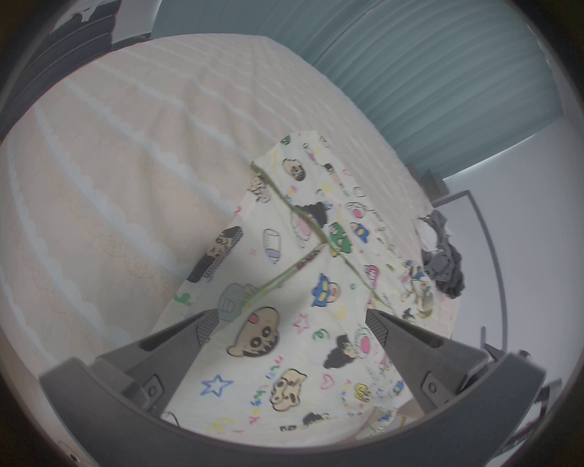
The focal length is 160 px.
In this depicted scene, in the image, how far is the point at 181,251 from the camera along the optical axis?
0.116 meters

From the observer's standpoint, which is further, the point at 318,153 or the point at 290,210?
the point at 318,153

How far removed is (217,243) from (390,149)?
3.898 feet

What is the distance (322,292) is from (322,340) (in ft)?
0.188

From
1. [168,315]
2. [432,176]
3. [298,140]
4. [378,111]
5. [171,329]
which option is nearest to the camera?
[171,329]

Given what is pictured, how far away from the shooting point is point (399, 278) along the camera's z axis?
1.041 feet

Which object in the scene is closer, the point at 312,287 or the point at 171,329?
the point at 171,329

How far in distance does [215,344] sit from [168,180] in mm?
153

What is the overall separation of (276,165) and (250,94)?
0.193 metres

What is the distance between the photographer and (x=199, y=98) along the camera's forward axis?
0.565ft

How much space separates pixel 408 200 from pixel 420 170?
1237 millimetres

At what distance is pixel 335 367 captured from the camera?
0.507 ft

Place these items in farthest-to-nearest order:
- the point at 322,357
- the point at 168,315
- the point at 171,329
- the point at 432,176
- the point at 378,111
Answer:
1. the point at 432,176
2. the point at 378,111
3. the point at 322,357
4. the point at 168,315
5. the point at 171,329

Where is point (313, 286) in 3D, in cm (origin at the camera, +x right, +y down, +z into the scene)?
(2.5, 6.3, 17.7)

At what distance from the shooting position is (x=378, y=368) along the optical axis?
0.658 ft

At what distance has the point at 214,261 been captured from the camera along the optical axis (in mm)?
129

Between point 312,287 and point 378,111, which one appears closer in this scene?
point 312,287

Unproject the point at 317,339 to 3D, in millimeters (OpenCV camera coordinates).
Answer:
(29, 120, 155)

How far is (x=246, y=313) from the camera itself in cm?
12.1

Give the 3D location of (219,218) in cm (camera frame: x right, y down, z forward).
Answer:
(-7.0, -1.4, 14.4)

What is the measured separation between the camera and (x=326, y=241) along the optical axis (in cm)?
21.6

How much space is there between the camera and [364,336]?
203mm

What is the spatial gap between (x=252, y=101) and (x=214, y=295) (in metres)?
0.322
